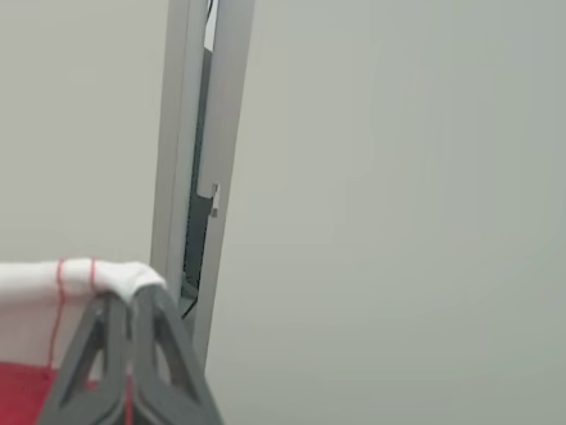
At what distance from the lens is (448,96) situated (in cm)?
62.0

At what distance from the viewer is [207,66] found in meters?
0.611

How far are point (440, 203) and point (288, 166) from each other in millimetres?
145

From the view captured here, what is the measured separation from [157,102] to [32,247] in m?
0.205

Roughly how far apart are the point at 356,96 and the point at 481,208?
15.7 cm

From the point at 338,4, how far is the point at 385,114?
10.8 centimetres

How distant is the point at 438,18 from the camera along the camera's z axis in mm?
601

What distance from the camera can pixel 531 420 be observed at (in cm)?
71.1

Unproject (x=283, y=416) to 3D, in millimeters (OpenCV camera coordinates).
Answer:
(0, 229, 717)

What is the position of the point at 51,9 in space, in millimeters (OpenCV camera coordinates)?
(-216, -194, 579)

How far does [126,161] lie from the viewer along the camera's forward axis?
62.4 cm

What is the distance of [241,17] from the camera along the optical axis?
0.599 metres

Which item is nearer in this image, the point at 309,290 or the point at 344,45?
the point at 344,45

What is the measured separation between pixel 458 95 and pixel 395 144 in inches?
2.57

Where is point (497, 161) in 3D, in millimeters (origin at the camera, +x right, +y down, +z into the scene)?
(187, -45, 637)

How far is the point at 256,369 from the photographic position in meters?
0.700

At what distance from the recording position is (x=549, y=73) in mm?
615

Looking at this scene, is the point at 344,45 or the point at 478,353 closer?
the point at 344,45

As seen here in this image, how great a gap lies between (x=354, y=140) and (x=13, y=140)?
0.336 m

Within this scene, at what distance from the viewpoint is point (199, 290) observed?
0.675m
